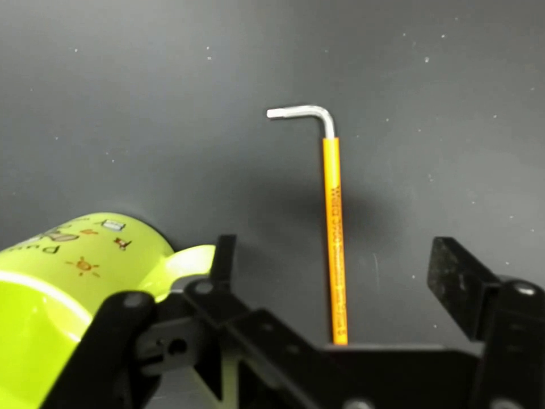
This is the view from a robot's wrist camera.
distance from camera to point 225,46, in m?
0.211 m

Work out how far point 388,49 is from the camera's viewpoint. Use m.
0.211 m

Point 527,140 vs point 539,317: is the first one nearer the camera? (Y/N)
N

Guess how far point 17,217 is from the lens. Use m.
0.230 m

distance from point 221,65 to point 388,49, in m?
0.084 m

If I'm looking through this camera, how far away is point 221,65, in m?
0.213 m

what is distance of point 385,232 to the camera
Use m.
0.228 m

